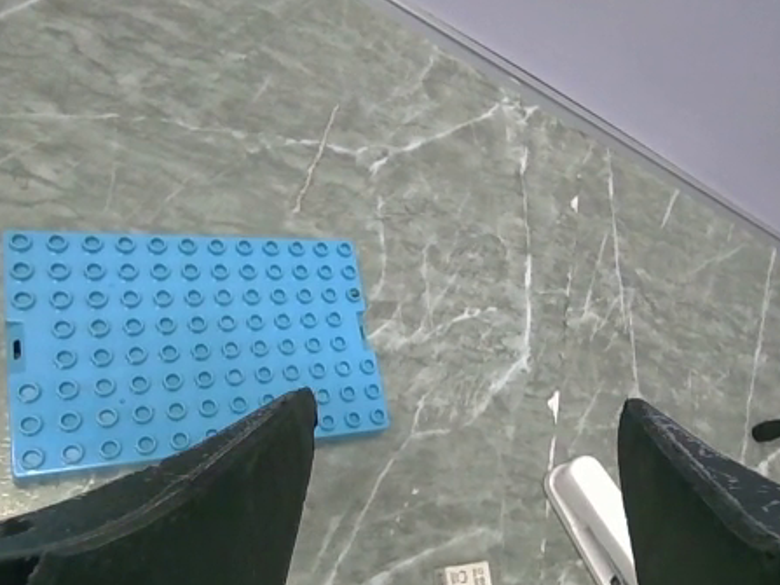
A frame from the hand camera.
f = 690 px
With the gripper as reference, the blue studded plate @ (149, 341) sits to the left.
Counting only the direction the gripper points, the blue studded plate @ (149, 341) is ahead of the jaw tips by 14.1 cm.
